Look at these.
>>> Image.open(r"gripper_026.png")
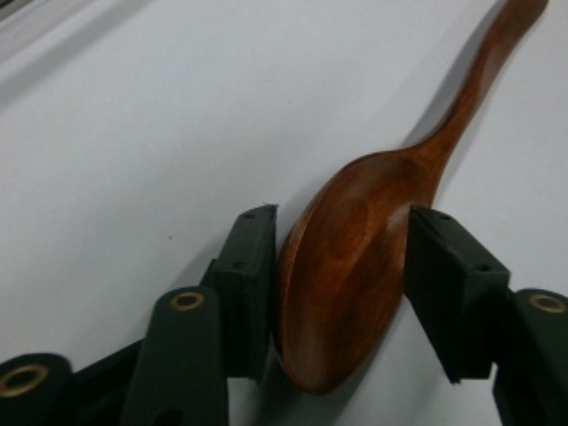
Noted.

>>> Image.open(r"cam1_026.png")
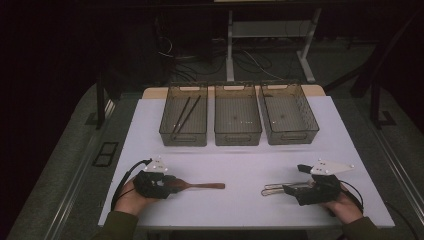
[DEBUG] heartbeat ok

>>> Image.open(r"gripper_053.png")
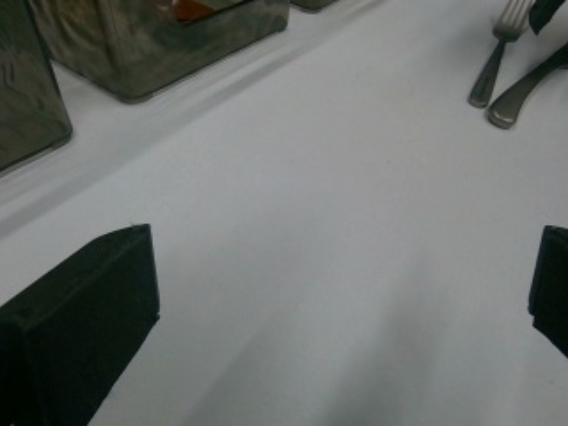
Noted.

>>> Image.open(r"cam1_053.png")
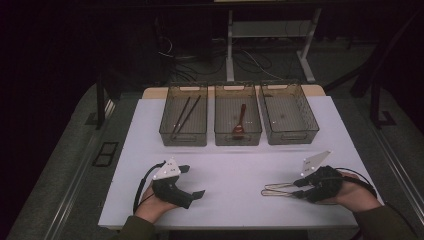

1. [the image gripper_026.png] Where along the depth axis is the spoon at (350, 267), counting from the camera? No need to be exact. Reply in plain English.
The spoon at (350, 267) appears at a camera distance of 9 centimetres.
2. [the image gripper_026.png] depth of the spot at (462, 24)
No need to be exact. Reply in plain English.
The distance between the camera and the spot at (462, 24) comes out to 16 centimetres.
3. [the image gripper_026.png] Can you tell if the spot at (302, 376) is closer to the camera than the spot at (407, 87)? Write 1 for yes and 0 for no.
1
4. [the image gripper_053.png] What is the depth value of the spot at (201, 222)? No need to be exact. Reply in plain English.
The estimated depth of the spot at (201, 222) from the camera is 17 centimetres.
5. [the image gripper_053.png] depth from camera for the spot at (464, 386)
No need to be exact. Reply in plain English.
Seen from the camera, the spot at (464, 386) lies at a depth of 13 centimetres.
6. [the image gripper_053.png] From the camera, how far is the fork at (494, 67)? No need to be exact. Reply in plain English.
The fork at (494, 67) lies at roughly 28 centimetres from the camera.
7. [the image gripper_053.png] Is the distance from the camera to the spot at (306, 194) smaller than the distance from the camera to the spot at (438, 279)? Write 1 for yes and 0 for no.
0
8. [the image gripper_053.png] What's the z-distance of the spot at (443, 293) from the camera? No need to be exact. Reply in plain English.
The spot at (443, 293) sits 15 centimetres from the camera.
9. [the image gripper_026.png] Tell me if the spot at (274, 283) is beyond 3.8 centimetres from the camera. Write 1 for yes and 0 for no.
1
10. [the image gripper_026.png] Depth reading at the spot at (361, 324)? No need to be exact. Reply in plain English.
Along the camera's viewing axis, the spot at (361, 324) is 9 centimetres out.
